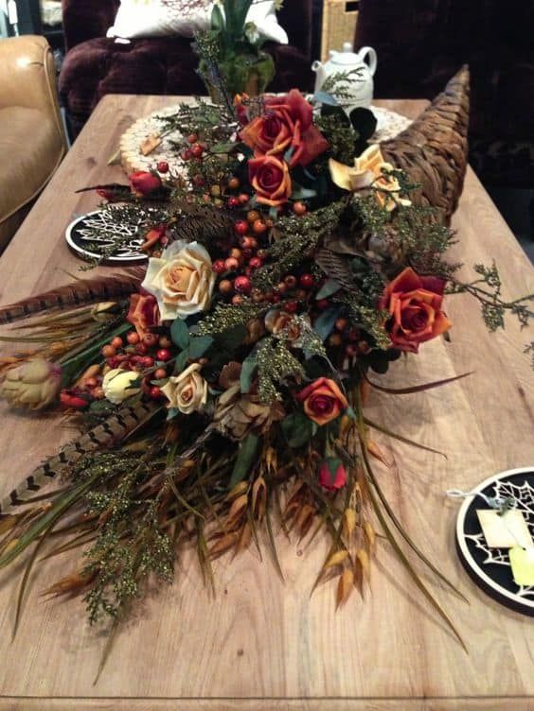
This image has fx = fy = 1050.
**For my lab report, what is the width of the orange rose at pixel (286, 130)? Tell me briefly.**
0.12 metres or so.

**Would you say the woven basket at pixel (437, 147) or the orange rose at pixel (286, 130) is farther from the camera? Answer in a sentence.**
The more distant is the woven basket.

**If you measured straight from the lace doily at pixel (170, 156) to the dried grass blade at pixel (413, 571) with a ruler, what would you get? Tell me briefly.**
About 1.11 metres apart.

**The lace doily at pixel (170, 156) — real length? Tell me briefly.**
Looks like 0.61 metres.

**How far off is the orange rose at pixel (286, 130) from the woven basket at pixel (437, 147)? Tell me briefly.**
Just about 0.41 metres.

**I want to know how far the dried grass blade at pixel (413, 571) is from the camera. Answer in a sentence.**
It's roughly 1.29 metres from the lens.

